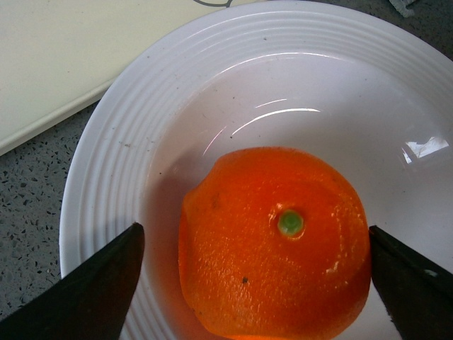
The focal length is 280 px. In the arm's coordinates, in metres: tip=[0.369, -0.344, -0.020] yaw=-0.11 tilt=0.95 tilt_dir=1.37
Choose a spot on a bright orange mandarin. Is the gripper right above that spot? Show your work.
Bright orange mandarin: at (276, 269)
Going straight down, the gripper lands at: (250, 233)
Gap right in the picture ≈ 0.005 m
Gap up in the picture ≈ -0.014 m
Picture right, in the arm's axes = (cos(yaw), sin(yaw)) = (cos(-0.11), sin(-0.11)) = (0.994, -0.110)
Picture up, in the arm's axes = (-sin(yaw), cos(yaw)) = (0.110, 0.994)
Move = gap right × picture right + gap up × picture up = 0.005 × (0.994, -0.110) + (-0.014) × (0.110, 0.994) = (0.003, -0.014) m
Target = tip + move = (0.369, -0.344) + (0.003, -0.014) = (0.372, -0.358) m
Length of the move = √(0.003² + (-0.014)²) = 0.014 m
Lined up (within 0.02 m)? 0.014 < 0.02, so yes
